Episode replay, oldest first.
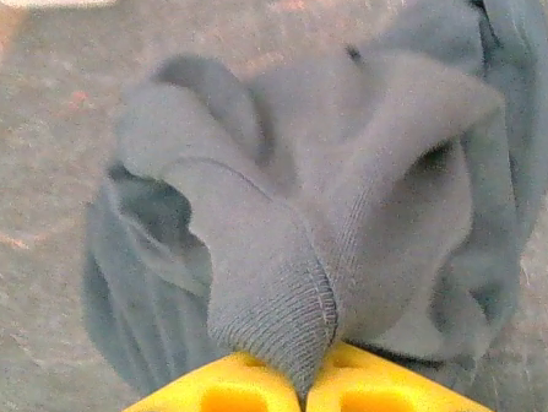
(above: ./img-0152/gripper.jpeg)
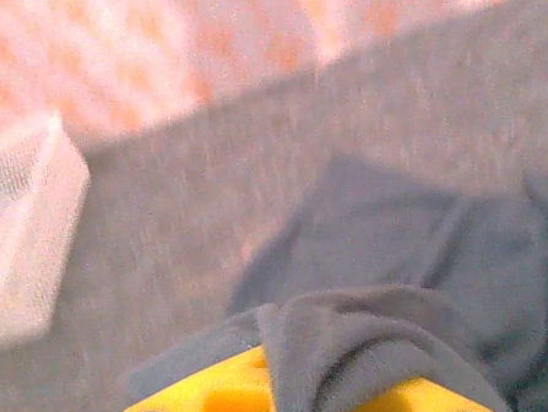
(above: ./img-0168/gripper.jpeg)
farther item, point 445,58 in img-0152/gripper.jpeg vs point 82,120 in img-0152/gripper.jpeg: Point 82,120 in img-0152/gripper.jpeg
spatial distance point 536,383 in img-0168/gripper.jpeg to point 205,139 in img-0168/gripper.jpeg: 51.3 centimetres
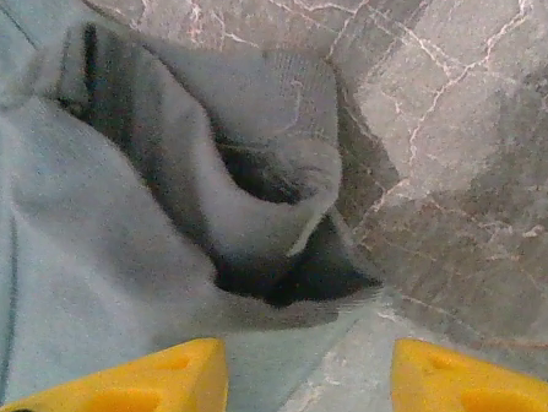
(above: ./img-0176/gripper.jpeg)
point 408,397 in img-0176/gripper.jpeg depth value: 8.1 centimetres
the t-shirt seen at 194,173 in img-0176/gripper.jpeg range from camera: 12.7 centimetres
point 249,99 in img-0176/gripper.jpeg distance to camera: 12.6 centimetres
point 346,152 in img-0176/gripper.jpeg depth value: 12.1 centimetres
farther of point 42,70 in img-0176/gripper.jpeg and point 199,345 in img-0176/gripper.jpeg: Point 42,70 in img-0176/gripper.jpeg
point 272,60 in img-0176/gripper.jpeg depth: 12.2 centimetres
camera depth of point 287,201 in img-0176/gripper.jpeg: 12.0 centimetres
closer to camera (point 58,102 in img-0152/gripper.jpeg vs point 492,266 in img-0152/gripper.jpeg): Point 492,266 in img-0152/gripper.jpeg
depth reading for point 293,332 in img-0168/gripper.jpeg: 8.3 centimetres
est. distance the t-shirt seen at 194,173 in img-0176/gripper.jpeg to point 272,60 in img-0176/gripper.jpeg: 3.6 centimetres
